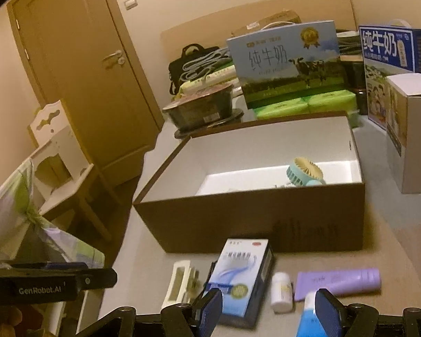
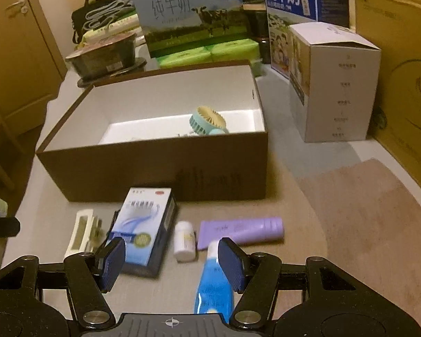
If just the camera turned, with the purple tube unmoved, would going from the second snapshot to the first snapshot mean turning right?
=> No.
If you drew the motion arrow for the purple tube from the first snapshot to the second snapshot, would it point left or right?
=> Left.
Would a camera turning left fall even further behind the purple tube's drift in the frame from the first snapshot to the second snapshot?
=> No.
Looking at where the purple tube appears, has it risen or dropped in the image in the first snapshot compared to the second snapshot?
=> Dropped.
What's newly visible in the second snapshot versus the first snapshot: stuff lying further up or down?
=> Down.
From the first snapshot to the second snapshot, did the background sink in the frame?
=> No.
